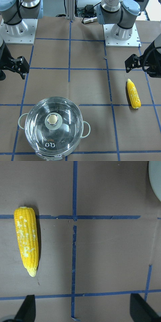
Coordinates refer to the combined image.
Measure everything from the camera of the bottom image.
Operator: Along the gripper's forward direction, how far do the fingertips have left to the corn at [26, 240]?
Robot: Around 21.7 cm.
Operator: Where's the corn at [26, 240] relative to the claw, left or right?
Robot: Left.
